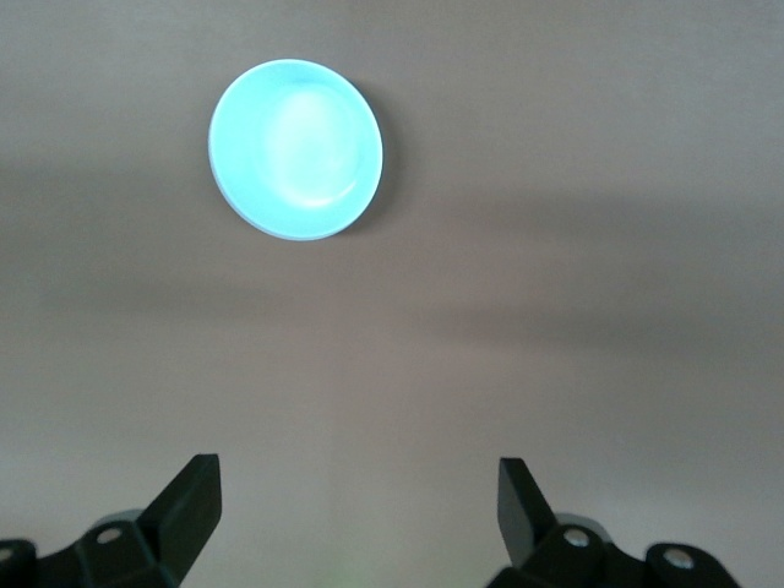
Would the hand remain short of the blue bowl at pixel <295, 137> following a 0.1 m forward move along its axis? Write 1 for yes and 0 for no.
1
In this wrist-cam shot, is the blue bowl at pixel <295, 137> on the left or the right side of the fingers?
Left, I think.
